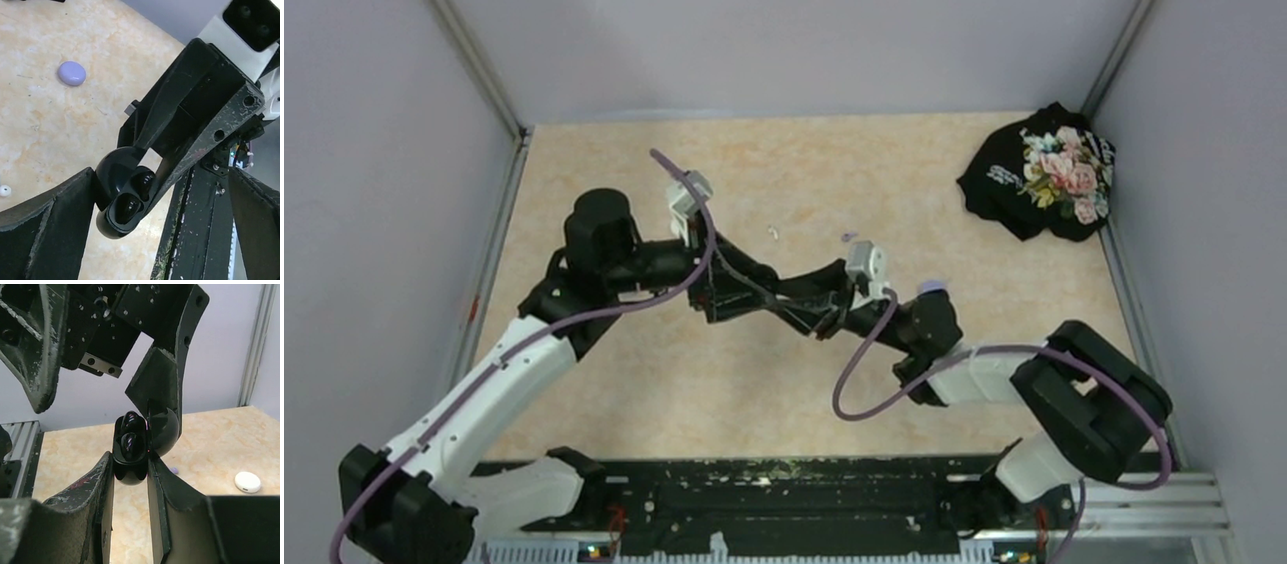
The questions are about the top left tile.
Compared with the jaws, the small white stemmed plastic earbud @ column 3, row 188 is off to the left.
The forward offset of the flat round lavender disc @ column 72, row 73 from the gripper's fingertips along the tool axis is 311 mm.
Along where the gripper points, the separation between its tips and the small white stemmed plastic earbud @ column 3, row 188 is 84 mm.
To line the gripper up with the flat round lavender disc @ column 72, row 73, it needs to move 168 mm left.
